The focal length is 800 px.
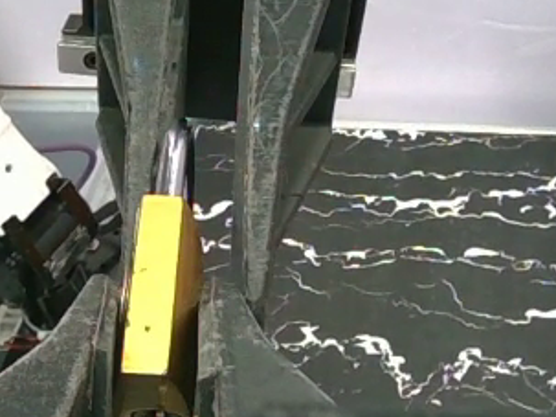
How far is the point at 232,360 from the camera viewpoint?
0.326 ft

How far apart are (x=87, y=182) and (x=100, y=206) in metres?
0.043

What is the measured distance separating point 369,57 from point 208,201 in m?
0.214

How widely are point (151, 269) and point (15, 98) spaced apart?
846mm

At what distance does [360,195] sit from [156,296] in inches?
24.63

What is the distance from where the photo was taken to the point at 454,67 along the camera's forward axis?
2.575 ft

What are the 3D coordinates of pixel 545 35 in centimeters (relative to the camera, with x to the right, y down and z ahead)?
(24.0, -15.7, 74.3)

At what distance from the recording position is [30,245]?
554mm

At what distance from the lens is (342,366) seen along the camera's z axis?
616mm

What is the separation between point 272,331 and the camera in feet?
2.119

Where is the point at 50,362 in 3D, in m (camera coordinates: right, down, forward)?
(-0.028, 0.019, 0.097)

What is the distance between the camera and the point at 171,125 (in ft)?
0.504

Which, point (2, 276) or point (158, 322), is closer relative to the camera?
point (158, 322)

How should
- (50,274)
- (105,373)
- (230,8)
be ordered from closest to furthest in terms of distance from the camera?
1. (105,373)
2. (230,8)
3. (50,274)

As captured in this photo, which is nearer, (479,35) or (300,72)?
(300,72)

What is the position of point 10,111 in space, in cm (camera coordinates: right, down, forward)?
(-30.9, -11.2, 89.0)

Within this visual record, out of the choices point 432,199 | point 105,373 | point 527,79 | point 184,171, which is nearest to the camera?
point 105,373

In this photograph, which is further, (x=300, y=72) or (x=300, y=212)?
(x=300, y=212)

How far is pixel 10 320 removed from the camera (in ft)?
2.219

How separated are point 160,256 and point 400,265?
56.8 centimetres

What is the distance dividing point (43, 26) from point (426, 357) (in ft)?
1.745

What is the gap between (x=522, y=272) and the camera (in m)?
0.658

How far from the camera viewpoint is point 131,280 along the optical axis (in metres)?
0.122
